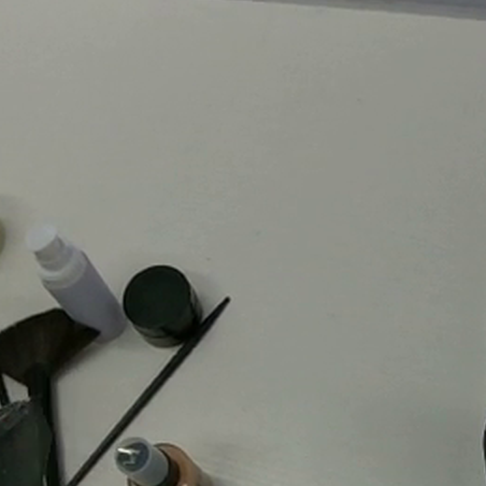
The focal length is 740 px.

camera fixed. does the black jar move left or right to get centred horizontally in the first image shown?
right
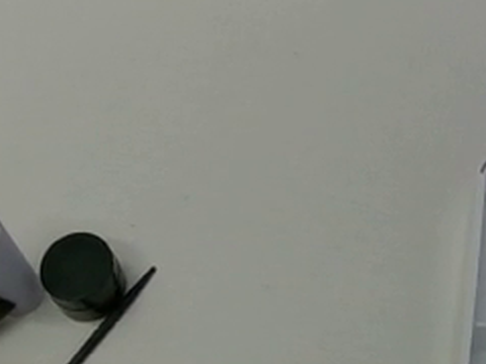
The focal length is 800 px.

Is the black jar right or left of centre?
left
